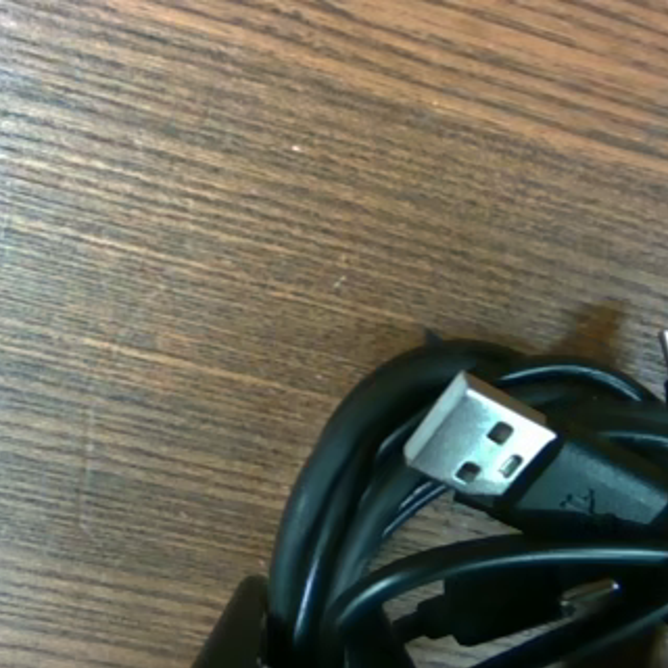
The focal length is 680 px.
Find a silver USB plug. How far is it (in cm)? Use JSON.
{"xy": [479, 439], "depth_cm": 8.6}
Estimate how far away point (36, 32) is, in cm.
9.5
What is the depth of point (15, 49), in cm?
9.5
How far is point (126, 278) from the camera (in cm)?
10.0
